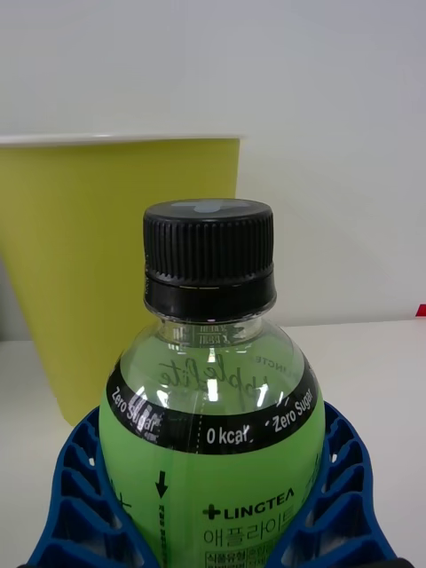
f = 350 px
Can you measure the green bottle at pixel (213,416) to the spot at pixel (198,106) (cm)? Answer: Roughly 34.0 cm
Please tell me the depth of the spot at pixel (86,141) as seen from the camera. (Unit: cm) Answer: Roughly 18.0 cm
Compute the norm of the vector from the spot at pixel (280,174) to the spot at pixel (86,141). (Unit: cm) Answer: Roughly 25.4 cm
